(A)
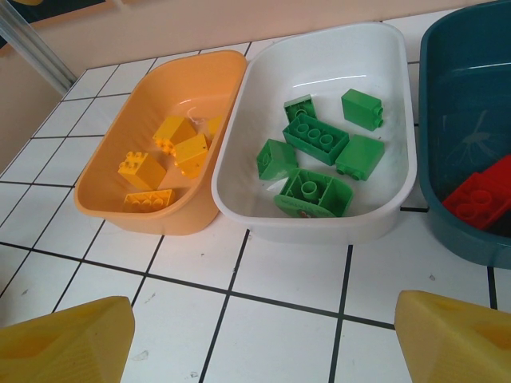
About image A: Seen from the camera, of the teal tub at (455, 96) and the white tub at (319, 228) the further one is the teal tub.
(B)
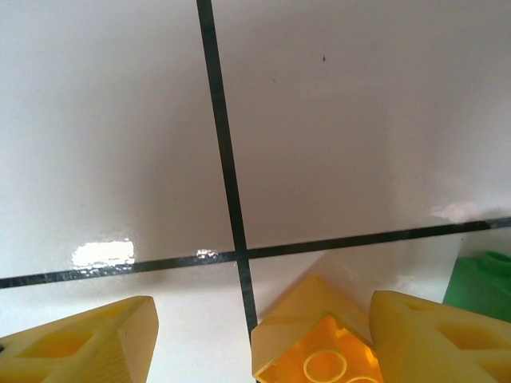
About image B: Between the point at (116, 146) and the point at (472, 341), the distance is 10.6cm.
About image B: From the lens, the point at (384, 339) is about 8.4cm away.
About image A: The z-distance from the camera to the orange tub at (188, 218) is 30.0cm.
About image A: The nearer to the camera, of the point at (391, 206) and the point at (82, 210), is the point at (391, 206).
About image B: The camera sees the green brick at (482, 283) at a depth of 9.9cm.
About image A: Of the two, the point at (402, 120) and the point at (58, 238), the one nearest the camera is the point at (402, 120).
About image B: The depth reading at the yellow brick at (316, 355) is 9.2cm.
